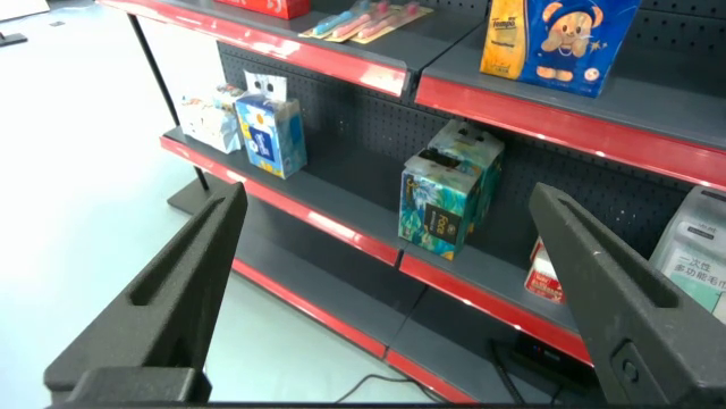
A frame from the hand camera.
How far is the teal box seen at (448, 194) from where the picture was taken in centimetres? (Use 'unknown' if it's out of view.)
Around 67.2 centimeters.
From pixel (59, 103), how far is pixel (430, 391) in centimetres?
The distance is about 257.7 centimeters.
